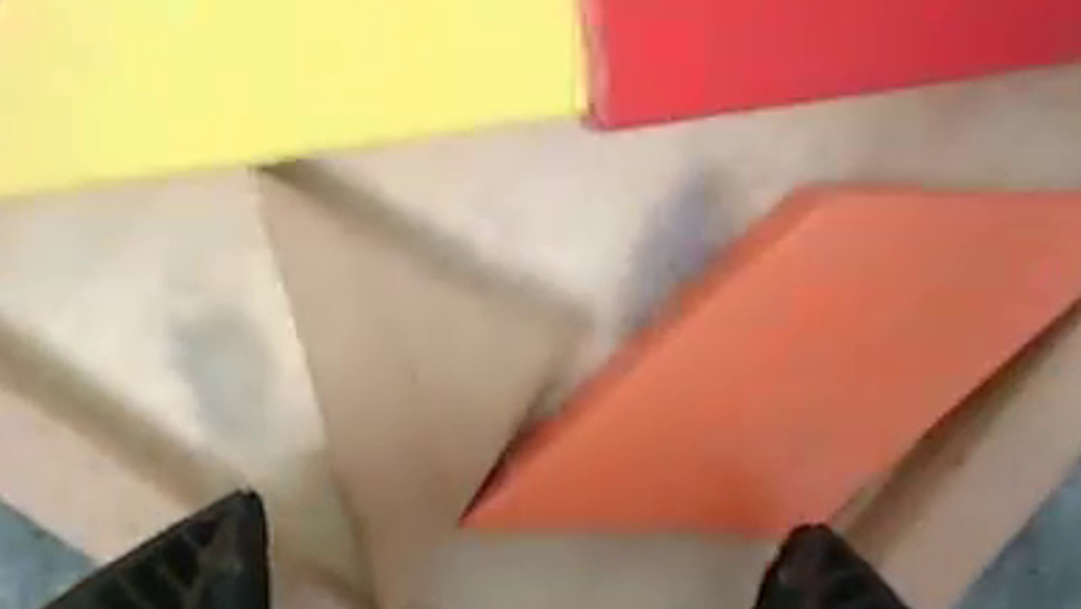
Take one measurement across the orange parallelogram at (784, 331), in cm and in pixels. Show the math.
Physical size ≈ 3.0 cm
Endpoints: (718, 258), (901, 462)
Size in pixels = √((901 − 718)² + (462 − 258)²) = 274 px
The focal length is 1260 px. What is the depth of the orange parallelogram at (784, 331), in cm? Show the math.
Distance = focal length × physical size / size in pixels = 1260 × 3.0 / 274 = 13.8 cm
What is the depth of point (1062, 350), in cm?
12.8
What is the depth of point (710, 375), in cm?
12.7
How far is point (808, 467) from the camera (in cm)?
13.2
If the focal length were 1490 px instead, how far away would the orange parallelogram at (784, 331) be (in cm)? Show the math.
Distance = focal length × physical size / size in pixels = 1490 × 3.0 / 274 = 16.3 cm
